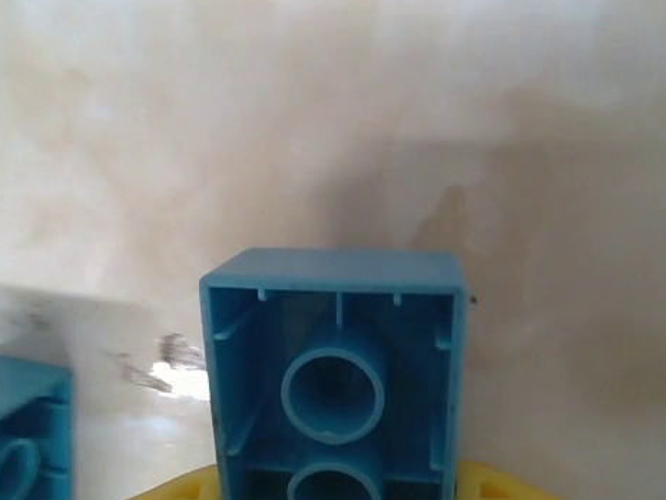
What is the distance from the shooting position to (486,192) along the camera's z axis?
3.67 inches

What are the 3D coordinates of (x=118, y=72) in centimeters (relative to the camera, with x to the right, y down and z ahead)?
(-3.9, -3.2, 10.4)

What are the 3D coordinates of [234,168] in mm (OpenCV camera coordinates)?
(-18, -14, 102)

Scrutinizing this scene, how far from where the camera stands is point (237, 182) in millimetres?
102

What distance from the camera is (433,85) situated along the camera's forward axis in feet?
0.304

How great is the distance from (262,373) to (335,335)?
0.018 meters

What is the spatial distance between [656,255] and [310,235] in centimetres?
5.7

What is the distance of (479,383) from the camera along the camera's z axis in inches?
3.85

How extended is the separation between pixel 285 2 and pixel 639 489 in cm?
10.3

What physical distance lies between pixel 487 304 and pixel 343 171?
3.4 centimetres

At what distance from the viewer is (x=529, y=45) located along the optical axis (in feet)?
0.291

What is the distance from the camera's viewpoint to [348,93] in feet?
0.314

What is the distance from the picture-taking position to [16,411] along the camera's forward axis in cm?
10.8

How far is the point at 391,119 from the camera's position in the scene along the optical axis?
9.5cm

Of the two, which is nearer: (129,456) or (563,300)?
(563,300)

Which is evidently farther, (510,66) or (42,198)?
(42,198)

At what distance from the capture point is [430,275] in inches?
2.79

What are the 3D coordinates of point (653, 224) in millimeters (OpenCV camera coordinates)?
(51, -4, 89)

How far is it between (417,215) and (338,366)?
0.095ft

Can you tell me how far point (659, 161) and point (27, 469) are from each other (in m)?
0.124

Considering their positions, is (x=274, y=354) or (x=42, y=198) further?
(x=42, y=198)
